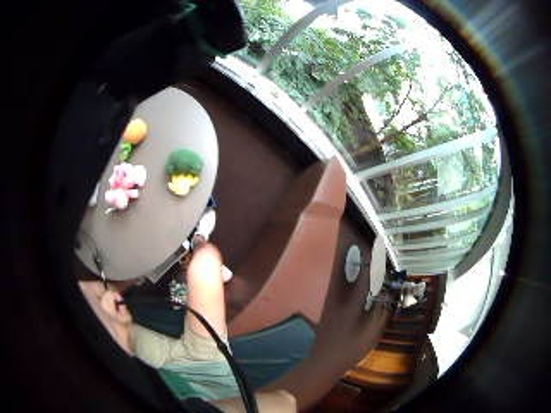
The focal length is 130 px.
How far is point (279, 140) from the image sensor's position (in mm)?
1355

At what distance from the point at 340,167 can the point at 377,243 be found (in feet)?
4.503

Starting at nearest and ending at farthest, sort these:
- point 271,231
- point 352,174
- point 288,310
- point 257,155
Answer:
point 288,310 < point 271,231 < point 257,155 < point 352,174

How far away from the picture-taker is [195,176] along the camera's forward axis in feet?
1.316

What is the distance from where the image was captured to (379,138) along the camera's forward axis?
1265mm

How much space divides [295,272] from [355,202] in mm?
1382

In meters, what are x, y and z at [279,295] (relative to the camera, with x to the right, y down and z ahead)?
(0.001, 0.515, 0.595)

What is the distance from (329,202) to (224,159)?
0.915 meters

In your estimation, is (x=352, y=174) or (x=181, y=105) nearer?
(x=181, y=105)

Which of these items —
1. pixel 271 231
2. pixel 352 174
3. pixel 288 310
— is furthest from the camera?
pixel 352 174

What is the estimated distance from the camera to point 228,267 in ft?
2.821

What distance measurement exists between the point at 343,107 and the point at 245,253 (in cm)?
175.6

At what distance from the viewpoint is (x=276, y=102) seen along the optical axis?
1074 mm

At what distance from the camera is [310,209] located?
32.81 inches

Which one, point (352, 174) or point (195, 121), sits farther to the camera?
point (352, 174)

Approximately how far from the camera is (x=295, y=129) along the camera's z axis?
3.731 feet

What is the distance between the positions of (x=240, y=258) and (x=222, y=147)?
945 millimetres

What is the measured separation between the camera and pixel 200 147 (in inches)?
18.67

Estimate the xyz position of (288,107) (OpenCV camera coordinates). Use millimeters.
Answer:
(93, -976, 1201)

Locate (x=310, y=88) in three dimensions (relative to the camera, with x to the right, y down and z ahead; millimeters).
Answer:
(332, -1181, 1091)

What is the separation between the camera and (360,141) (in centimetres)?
142.5

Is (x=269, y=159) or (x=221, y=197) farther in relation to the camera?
(x=269, y=159)

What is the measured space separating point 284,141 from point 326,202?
83.7cm
